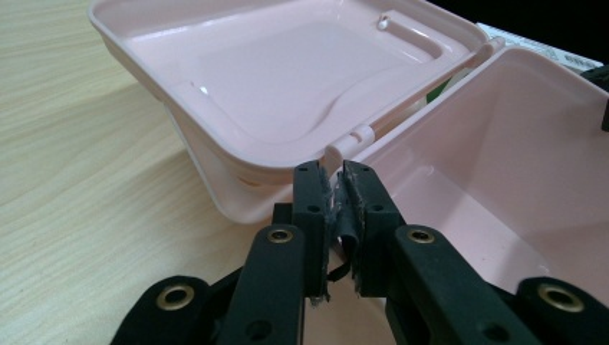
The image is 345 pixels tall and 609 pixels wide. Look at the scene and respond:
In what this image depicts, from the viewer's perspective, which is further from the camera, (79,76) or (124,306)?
(79,76)

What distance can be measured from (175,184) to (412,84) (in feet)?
0.583

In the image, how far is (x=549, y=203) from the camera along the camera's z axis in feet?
0.787

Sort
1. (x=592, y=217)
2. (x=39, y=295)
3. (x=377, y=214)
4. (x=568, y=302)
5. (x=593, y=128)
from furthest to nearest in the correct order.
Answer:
(x=592, y=217)
(x=593, y=128)
(x=39, y=295)
(x=377, y=214)
(x=568, y=302)

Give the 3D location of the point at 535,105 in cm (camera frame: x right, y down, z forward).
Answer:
(16.4, -4.8, 22.0)

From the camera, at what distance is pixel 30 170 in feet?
0.699

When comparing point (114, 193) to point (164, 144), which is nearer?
point (114, 193)

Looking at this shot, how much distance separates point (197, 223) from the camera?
21.8 cm

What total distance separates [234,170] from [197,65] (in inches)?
4.47

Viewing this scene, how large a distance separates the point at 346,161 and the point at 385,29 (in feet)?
0.648

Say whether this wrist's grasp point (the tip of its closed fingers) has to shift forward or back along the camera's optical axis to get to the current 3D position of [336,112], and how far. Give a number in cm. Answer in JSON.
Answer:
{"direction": "forward", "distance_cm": 4.7}

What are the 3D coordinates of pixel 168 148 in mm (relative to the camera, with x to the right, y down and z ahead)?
(-108, -19, 248)

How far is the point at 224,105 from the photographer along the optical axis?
170 millimetres

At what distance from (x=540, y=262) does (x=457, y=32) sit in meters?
0.196

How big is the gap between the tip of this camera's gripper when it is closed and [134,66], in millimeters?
116

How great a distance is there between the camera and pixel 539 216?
25.0cm

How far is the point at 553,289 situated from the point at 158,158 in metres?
0.245

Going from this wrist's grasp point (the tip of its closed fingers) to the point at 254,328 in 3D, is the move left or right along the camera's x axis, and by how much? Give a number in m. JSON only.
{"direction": "left", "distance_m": 0.018}

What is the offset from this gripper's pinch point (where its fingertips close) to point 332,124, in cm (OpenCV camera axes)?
(0.4, -3.0, 3.5)

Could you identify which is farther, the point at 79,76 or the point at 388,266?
the point at 79,76

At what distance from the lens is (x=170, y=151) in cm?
24.7

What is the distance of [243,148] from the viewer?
0.124 meters

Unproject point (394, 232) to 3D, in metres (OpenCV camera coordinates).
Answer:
(0.021, 0.014, 0.072)

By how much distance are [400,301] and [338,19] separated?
0.247 meters

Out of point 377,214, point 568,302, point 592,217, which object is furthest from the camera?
point 592,217

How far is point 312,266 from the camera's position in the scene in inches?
3.13

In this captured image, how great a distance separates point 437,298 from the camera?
0.053 m
